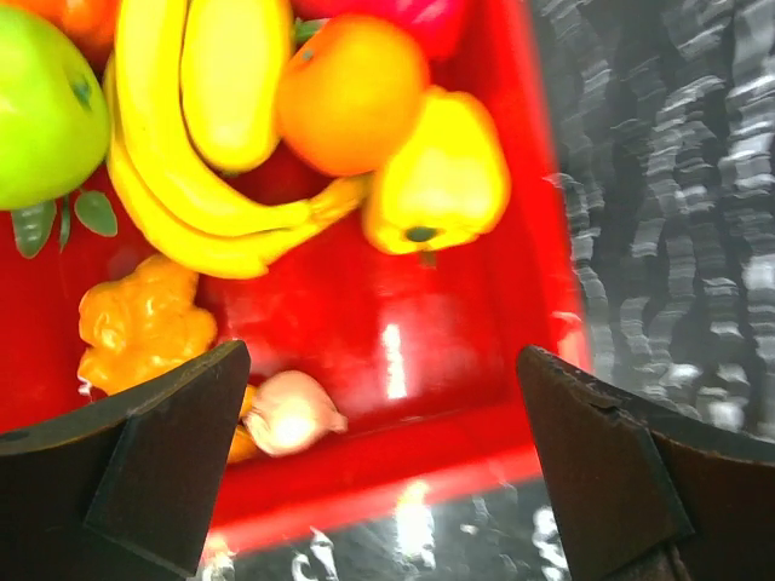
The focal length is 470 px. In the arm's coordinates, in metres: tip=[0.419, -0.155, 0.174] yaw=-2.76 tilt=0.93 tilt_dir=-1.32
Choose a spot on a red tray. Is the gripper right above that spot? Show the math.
Red tray: pixel (413, 345)
Spot straight below the gripper: (344, 337)
Error right in the image ~ 0.045 m
Error up in the image ~ -0.005 m
Image right, in the arm's axes = (cos(yaw), sin(yaw)) = (cos(-2.76), sin(-2.76)) = (-0.928, -0.372)
Image up, in the arm's axes = (-sin(yaw), cos(yaw)) = (0.372, -0.928)
Move = error right * image right + error up * image up = 0.045 * (-0.928, -0.372) + (-0.005) * (0.372, -0.928) = (-0.044, -0.012) m
Target = tip + move = (0.419, -0.155) + (-0.044, -0.012) = (0.375, -0.167) m
Length of the move = sqrt((-0.044)**2 + (-0.012)**2) = 0.046 m
Lined up (within 0.02 m)? 0.046 >= 0.02, so no
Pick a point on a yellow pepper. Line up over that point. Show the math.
Yellow pepper: pixel (442, 193)
Spot straight below the gripper: (344, 337)
Error right in the image ~ 0.044 m
Error up in the image ~ 0.077 m
Image right, in the arm's axes = (cos(yaw), sin(yaw)) = (cos(-2.76), sin(-2.76)) = (-0.928, -0.372)
Image up, in the arm's axes = (-sin(yaw), cos(yaw)) = (0.372, -0.928)
Move = error right * image right + error up * image up = 0.044 * (-0.928, -0.372) + 0.077 * (0.372, -0.928) = (-0.012, -0.088) m
Target = tip + move = (0.419, -0.155) + (-0.012, -0.088) = (0.407, -0.243) m
Length of the move = sqrt((-0.012)**2 + (-0.088)**2) = 0.089 m
Lined up already (within 0.02 m)? 0.089 >= 0.02, so no
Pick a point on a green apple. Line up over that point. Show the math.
Green apple: pixel (55, 121)
Spot straight below the gripper: (344, 337)
Error right in the image ~ -0.126 m
Error up in the image ~ 0.089 m
Image right, in the arm's axes = (cos(yaw), sin(yaw)) = (cos(-2.76), sin(-2.76)) = (-0.928, -0.372)
Image up, in the arm's axes = (-sin(yaw), cos(yaw)) = (0.372, -0.928)
Move = error right * image right + error up * image up = -0.126 * (-0.928, -0.372) + 0.089 * (0.372, -0.928) = (0.150, -0.036) m
Target = tip + move = (0.419, -0.155) + (0.150, -0.036) = (0.569, -0.191) m
Length of the move = sqrt(0.150**2 + (-0.036)**2) = 0.154 m
Lined up already (within 0.02 m)? 0.154 >= 0.02, so no
